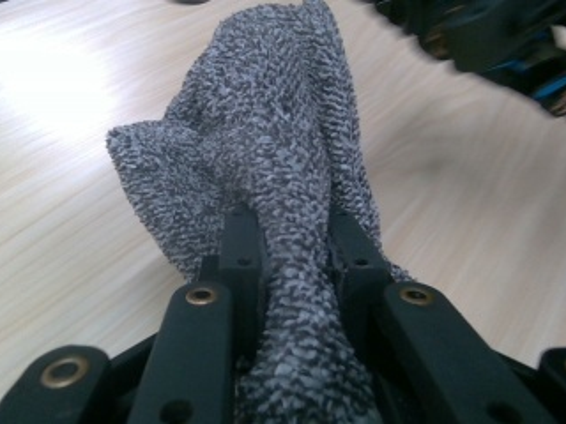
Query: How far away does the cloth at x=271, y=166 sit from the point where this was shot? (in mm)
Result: 93 mm
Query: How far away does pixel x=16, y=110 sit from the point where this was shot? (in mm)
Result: 233 mm
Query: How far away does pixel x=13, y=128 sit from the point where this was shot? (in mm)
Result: 224 mm
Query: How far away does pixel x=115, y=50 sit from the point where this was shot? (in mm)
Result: 286 mm
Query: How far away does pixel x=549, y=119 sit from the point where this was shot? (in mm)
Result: 313 mm
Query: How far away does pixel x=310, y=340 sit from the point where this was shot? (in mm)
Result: 70 mm
